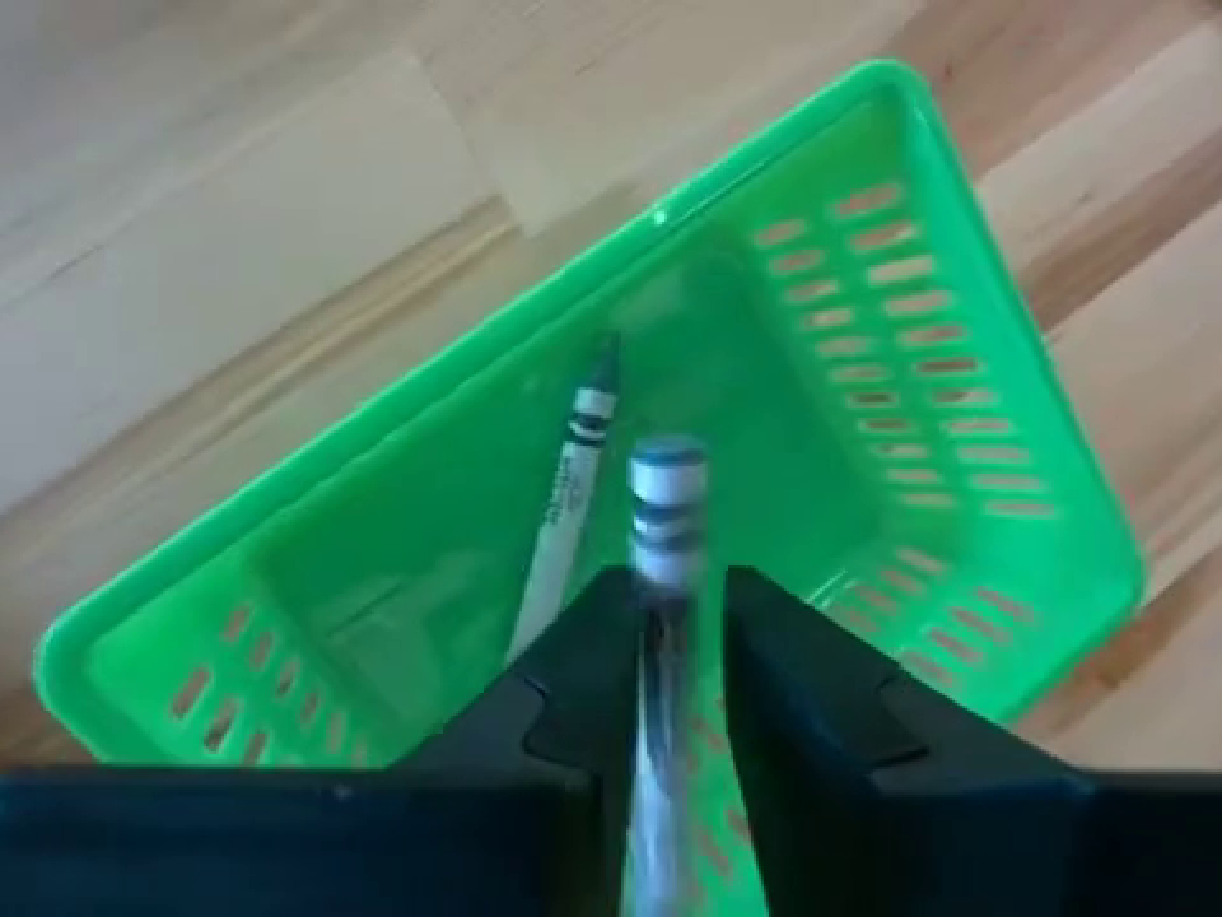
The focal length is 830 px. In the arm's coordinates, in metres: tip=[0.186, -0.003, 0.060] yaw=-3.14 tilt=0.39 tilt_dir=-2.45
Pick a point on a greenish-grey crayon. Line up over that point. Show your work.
Greenish-grey crayon: pixel (665, 523)
Going straight down, the gripper lands at: (566, 526)
Offset right in the picture ≈ -0.006 m, ignoring height (the point only appears right of the landing spot because of the viewpoint)
Offset up in the picture ≈ 0.013 m
Picture right, in the arm's axes = (cos(yaw), sin(yaw)) = (cos(-3.14), sin(-3.14)) = (-1.000, -0.002)
Picture up, in the arm's axes = (-sin(yaw), cos(yaw)) = (0.002, -1.000)
Move = offset right × picture right + offset up × picture up = -0.006 × (-1.000, -0.002) + 0.013 × (0.002, -1.000) = (0.006, -0.013) m
Target = tip + move = (0.186, -0.003) + (0.006, -0.013) = (0.192, -0.016) m
Length of the move = √(0.006² + (-0.013)²) = 0.014 m
Lined up to begin with (within 0.02 m)? 0.014 < 0.02, so yes
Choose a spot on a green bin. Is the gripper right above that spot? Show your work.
Green bin: pixel (950, 431)
Going straight down, the gripper lands at: (566, 526)
Offset right in the picture ≈ 0.073 m
Offset up in the picture ≈ 0.020 m
Picture right, in the arm's axes = (cos(yaw), sin(yaw)) = (cos(-3.14), sin(-3.14)) = (-1.000, -0.002)
Picture up, in the arm's axes = (-sin(yaw), cos(yaw)) = (0.002, -1.000)
Move = offset right × picture right + offset up × picture up = 0.073 × (-1.000, -0.002) + 0.020 × (0.002, -1.000) = (-0.073, -0.020) m
Target = tip + move = (0.186, -0.003) + (-0.073, -0.020) = (0.113, -0.023) m
Length of the move = √((-0.073)² + (-0.020)²) = 0.076 m
Lined up (within 0.02 m)? 0.076 ≥ 0.02, so no
